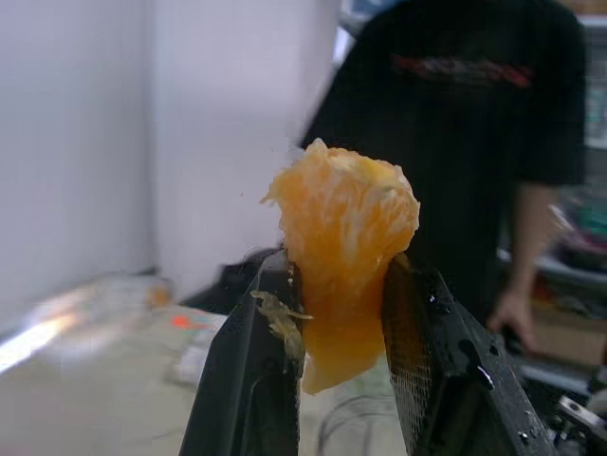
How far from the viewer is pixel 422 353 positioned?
67mm

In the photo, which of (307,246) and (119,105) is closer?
(307,246)

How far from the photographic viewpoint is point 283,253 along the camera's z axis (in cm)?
8.7

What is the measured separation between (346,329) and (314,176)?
0.04 metres

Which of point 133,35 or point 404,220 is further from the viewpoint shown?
point 133,35

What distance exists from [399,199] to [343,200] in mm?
12

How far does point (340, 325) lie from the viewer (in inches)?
3.51

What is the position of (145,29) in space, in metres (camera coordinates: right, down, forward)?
(-0.379, -0.489, 0.895)

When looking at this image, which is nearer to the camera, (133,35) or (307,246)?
(307,246)

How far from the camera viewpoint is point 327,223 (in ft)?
0.27

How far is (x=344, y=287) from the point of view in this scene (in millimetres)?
85

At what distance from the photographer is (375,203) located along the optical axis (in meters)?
0.08

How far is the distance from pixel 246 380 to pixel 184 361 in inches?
22.31

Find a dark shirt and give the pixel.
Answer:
(473, 123)

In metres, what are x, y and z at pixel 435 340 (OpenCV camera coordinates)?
(0.023, 0.019, 0.065)

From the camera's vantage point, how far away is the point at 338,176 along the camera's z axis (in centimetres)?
8.1

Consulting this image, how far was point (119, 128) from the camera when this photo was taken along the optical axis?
898 mm
